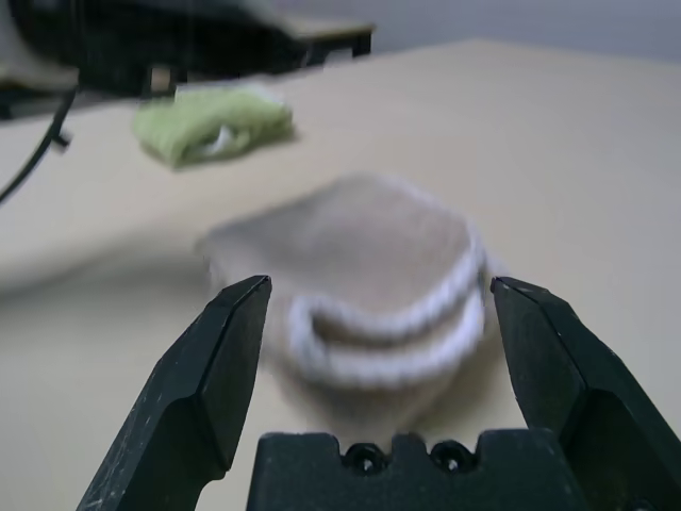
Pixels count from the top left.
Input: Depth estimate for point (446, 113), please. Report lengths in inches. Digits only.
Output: 23.6
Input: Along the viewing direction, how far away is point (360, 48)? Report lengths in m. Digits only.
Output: 1.504
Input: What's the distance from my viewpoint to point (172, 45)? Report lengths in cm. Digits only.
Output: 17.8
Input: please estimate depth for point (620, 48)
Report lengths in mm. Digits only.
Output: 1064
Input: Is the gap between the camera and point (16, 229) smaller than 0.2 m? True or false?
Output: false
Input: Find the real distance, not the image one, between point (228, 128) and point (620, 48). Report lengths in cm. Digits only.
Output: 110.7
